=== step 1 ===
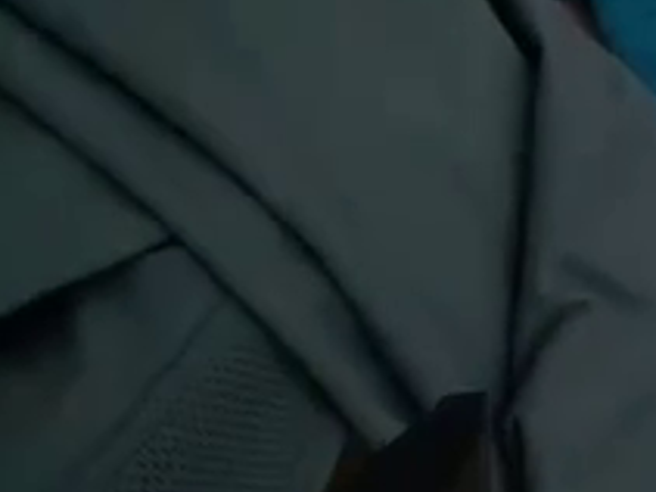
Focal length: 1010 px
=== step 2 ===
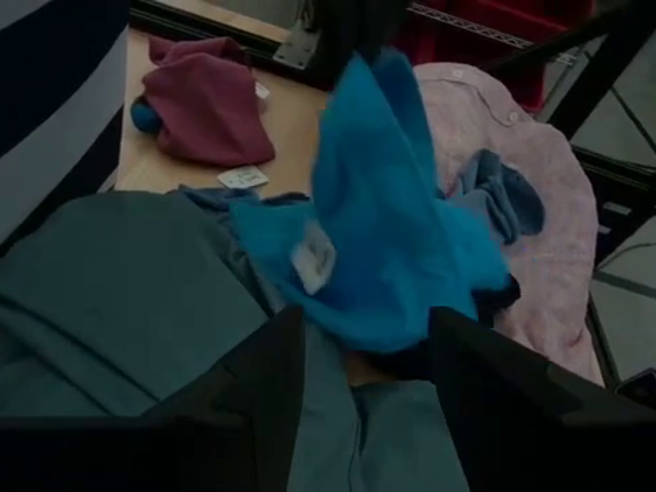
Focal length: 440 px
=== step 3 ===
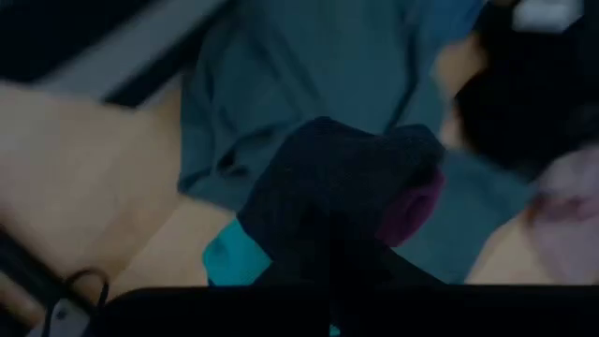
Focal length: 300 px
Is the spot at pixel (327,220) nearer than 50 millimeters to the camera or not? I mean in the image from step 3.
No

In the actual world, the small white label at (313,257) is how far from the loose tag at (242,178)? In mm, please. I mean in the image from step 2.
219 millimeters

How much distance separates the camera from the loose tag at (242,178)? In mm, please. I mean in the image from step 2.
476 millimeters

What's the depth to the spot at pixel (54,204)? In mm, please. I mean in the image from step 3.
304 millimeters

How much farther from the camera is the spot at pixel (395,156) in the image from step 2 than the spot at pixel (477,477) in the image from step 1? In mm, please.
154 millimeters

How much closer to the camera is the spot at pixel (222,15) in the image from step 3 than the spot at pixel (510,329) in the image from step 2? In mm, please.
127 millimeters

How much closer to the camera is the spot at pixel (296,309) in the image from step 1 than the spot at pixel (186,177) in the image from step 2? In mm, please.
262 millimeters

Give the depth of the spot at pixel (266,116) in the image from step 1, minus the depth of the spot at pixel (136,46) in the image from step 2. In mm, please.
-402 millimeters

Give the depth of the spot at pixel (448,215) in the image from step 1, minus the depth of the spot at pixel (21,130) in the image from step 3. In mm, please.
-84 millimeters

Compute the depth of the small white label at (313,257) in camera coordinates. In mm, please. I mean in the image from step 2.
290 millimeters

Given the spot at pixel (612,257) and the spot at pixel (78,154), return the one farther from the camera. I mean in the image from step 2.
The spot at pixel (612,257)

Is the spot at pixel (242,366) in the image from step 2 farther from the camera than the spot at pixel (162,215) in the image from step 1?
No

